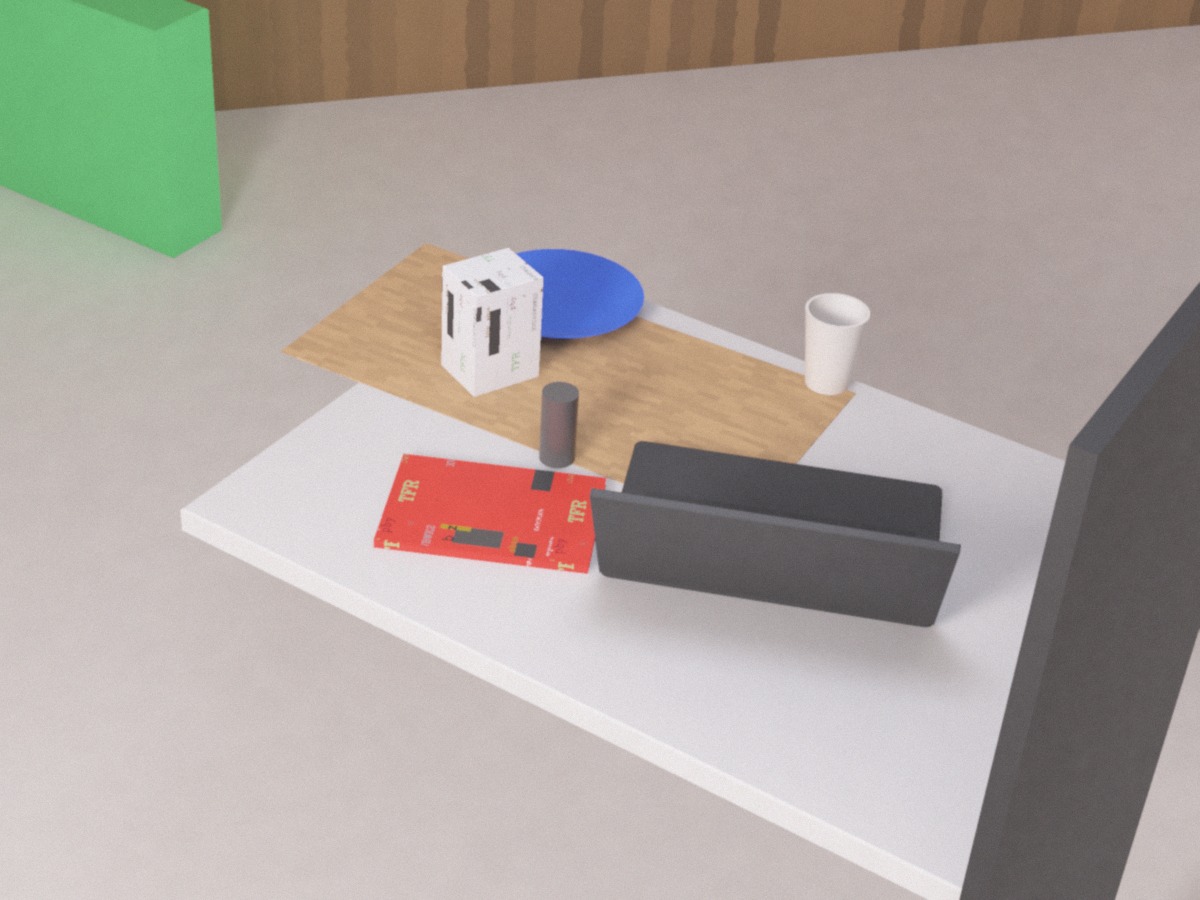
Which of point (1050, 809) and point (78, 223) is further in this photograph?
point (78, 223)

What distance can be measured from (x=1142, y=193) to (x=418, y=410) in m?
2.712

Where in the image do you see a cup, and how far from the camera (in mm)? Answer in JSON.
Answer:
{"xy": [833, 341], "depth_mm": 2061}

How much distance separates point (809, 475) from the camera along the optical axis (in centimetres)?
197.0

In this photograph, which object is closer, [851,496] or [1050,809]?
[1050,809]

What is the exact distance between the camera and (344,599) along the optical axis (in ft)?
5.966

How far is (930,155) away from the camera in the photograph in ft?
14.488

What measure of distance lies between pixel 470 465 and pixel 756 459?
286 millimetres

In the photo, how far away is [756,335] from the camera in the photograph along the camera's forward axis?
377.1cm

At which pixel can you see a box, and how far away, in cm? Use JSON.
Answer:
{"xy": [491, 321], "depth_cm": 202.5}

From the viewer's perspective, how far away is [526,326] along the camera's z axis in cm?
205.7

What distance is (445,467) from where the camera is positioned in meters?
1.952

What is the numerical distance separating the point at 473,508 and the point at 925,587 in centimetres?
44.8

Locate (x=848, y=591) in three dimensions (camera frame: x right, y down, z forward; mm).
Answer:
(221, 126, 1763)

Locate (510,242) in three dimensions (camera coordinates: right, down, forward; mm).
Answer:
(-180, -418, 4000)

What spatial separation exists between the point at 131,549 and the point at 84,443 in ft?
1.007

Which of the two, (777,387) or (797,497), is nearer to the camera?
(797,497)

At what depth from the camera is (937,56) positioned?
4.845m

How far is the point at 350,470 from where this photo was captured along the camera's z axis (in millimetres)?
1956
